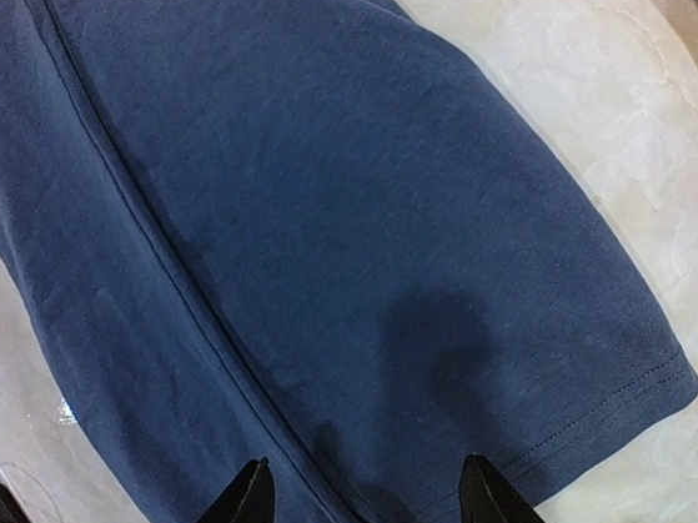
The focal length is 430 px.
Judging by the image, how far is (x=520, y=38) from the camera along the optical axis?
0.142 metres

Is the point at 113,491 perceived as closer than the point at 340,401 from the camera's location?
No

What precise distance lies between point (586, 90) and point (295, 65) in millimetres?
114

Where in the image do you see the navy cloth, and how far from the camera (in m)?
(335, 237), 0.155 m

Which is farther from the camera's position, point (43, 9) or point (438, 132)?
point (43, 9)

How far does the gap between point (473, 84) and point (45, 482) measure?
32.9 cm

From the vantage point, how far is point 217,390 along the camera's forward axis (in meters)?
0.166

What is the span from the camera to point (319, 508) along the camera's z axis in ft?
0.525

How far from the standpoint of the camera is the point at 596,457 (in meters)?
0.143

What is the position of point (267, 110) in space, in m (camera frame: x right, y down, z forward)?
(-0.032, -0.059, 0.157)

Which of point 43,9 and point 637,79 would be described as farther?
point 43,9

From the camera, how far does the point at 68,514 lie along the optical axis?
203 millimetres

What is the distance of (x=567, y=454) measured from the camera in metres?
0.145

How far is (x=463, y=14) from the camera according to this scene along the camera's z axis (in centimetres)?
14.6

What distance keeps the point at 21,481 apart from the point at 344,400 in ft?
0.842

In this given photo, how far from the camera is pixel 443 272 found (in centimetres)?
15.0

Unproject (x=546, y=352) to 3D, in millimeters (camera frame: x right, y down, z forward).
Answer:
(73, 34, 144)

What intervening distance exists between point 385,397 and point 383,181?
0.263 ft
